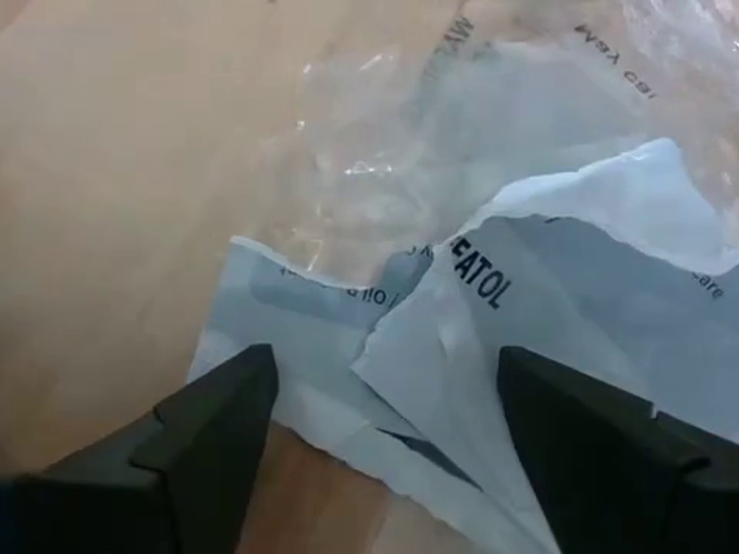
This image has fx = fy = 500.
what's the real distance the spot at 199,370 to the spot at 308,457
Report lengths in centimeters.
2.4 cm.
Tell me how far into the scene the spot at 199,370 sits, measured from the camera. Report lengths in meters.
0.083 m.
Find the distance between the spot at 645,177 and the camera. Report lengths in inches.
4.5 in.
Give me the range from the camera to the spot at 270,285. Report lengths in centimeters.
8.7 cm.
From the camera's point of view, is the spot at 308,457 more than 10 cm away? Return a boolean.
False
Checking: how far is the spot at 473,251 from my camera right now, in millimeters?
104 mm.
